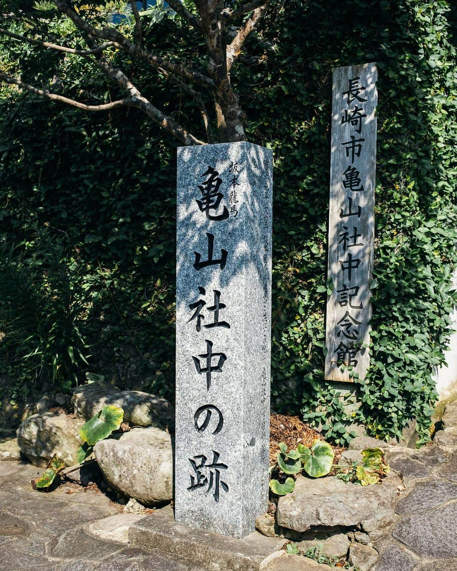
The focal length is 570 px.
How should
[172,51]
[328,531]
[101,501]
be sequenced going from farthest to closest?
[172,51] > [101,501] > [328,531]

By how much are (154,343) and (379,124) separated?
2.93m

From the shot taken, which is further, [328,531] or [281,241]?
[281,241]

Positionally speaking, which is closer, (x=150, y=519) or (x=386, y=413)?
(x=150, y=519)

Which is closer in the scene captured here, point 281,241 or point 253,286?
point 253,286

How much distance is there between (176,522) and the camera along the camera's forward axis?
3.89 meters

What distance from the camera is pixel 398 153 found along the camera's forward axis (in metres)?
4.88

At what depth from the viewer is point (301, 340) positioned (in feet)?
16.8

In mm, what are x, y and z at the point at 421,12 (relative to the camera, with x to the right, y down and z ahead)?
(1640, -2317, 4816)

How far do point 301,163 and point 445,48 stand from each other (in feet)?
5.36

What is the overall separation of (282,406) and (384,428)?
91cm

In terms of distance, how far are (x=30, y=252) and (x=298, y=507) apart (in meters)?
4.20

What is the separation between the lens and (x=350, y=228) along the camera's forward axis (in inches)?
192

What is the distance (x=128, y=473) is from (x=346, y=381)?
197cm

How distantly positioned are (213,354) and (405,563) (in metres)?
1.72

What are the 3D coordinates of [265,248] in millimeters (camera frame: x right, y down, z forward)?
(259, -261, 3975)

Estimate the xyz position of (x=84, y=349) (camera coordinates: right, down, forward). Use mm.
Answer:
(-1473, 658, 5801)

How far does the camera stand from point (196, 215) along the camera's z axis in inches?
151

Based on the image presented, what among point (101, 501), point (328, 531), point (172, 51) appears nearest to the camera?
point (328, 531)

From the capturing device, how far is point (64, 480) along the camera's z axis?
4949mm

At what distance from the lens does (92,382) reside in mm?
5531

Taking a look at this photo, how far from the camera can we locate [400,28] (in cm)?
479

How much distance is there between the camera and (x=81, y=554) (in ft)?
12.2
